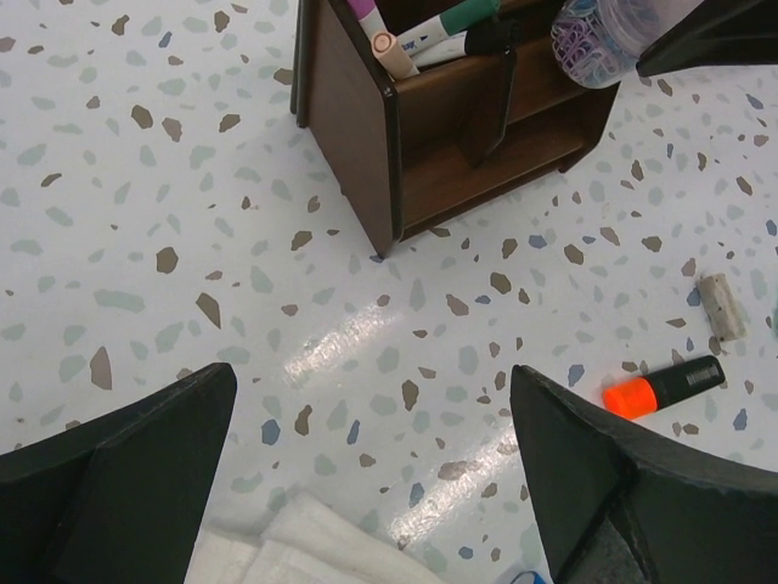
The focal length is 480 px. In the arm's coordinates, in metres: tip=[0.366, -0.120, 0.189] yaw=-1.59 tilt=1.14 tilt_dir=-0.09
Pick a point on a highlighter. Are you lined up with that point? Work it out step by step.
Highlighter: at (652, 392)
Where the gripper would land, going straight down: (337, 407)
Gap right in the picture ~ 0.229 m
Gap up in the picture ~ 0.013 m
Picture right, in the arm's axes = (cos(yaw), sin(yaw)) = (cos(-1.59), sin(-1.59)) = (-0.019, -1.000)
Picture up, in the arm's axes = (-sin(yaw), cos(yaw)) = (1.000, -0.019)
Move = gap right * picture right + gap up * picture up = 0.229 * (-0.019, -1.000) + 0.013 * (1.000, -0.019) = (0.009, -0.229) m
Target = tip + move = (0.366, -0.120) + (0.009, -0.229) = (0.375, -0.349) m
Distance to move = sqrt(0.009**2 + (-0.229)**2) = 0.229 m
Lined up (within 0.02 m)? 0.229 >= 0.02, so no
